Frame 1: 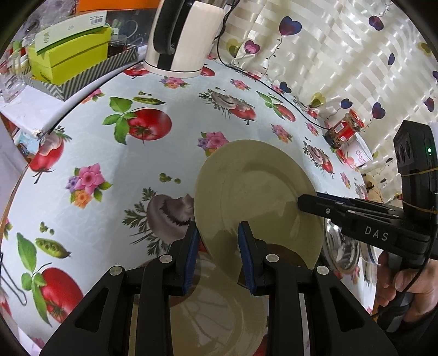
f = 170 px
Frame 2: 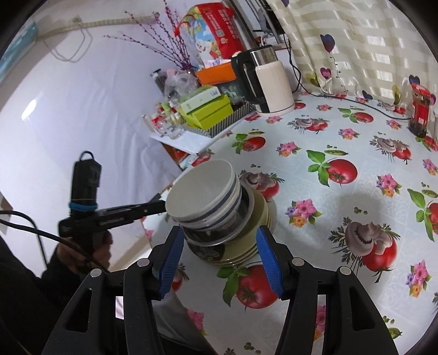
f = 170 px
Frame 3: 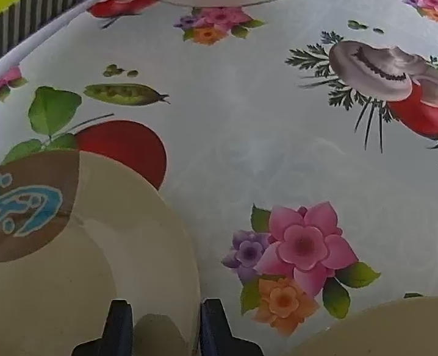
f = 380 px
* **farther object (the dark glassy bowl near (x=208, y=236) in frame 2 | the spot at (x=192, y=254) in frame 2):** spot at (x=192, y=254) in frame 2
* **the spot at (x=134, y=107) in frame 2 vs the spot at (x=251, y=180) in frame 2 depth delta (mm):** 601
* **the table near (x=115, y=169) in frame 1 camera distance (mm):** 170
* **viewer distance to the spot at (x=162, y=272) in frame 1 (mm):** 67
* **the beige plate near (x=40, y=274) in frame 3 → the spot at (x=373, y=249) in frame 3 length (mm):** 139
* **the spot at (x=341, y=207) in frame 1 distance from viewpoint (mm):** 120
